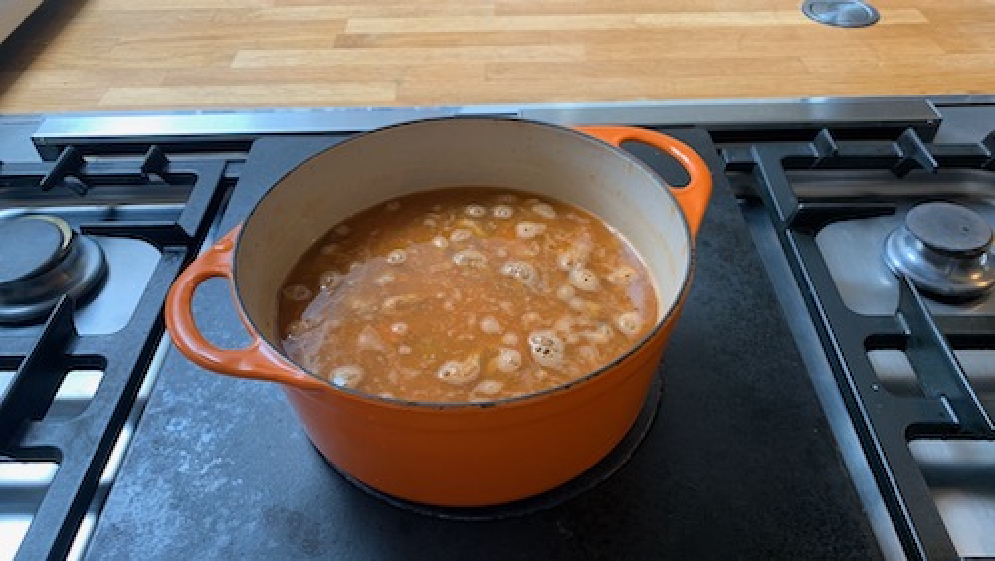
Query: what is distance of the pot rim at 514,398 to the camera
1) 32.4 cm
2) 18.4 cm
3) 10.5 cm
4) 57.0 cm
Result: 4
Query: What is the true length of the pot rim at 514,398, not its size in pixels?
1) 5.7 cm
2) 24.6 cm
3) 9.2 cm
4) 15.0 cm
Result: 2
